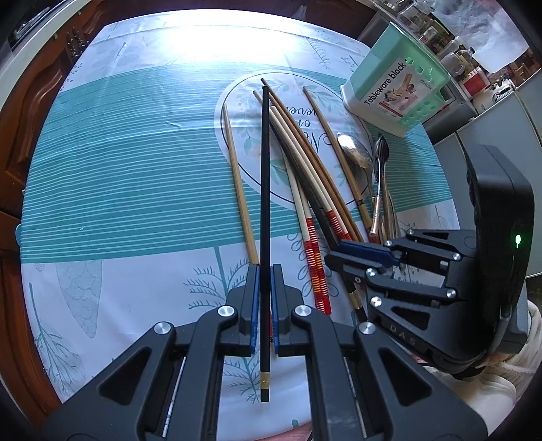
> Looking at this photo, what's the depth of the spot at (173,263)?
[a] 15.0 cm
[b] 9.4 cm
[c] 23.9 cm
[a]
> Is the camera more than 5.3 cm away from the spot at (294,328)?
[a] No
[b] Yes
[b]
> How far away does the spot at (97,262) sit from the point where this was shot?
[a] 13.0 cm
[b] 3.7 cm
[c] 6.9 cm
[a]
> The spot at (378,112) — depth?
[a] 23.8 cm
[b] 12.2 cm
[a]
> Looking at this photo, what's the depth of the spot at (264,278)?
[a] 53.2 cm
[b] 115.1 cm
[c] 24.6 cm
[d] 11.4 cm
[d]
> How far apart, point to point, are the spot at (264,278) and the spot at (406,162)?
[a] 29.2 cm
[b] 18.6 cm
[a]
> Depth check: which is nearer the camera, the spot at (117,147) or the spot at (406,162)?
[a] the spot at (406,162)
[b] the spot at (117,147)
[b]
